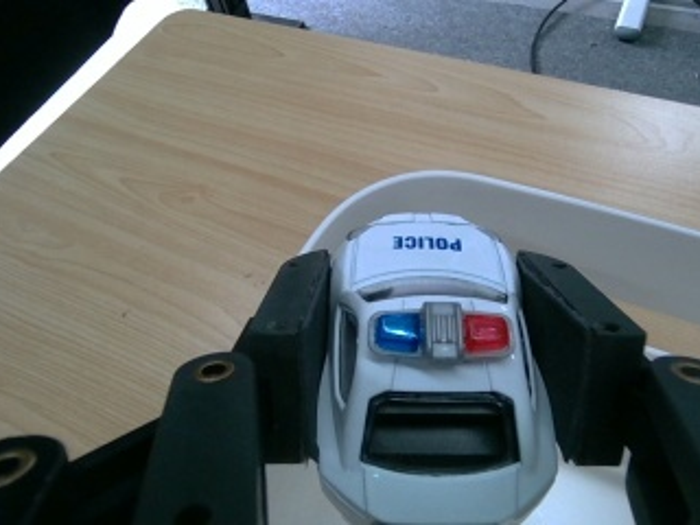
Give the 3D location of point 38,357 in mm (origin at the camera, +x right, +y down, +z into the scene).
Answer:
(-184, 57, 293)

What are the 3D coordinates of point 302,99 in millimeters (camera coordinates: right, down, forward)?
(-37, -130, 382)

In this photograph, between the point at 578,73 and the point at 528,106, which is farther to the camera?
the point at 578,73

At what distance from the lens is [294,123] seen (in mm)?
368

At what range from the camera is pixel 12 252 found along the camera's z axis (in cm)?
33.7

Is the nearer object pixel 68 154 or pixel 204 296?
pixel 204 296

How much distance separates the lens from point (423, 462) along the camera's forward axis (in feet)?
0.209

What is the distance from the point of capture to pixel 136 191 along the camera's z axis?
35.2 cm

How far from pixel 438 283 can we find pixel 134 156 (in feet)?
1.165

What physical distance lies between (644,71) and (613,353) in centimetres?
147.2

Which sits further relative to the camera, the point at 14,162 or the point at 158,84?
the point at 158,84

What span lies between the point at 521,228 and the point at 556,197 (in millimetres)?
16

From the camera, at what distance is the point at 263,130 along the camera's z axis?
0.369m

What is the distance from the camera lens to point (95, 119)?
40.2cm

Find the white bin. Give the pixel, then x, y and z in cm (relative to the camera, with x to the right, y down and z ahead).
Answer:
(685,263), at (8.9, 0.0, 11.9)

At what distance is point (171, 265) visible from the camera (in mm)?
314

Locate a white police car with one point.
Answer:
(427, 370)

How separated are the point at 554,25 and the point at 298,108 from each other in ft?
4.309

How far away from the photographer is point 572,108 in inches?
13.34
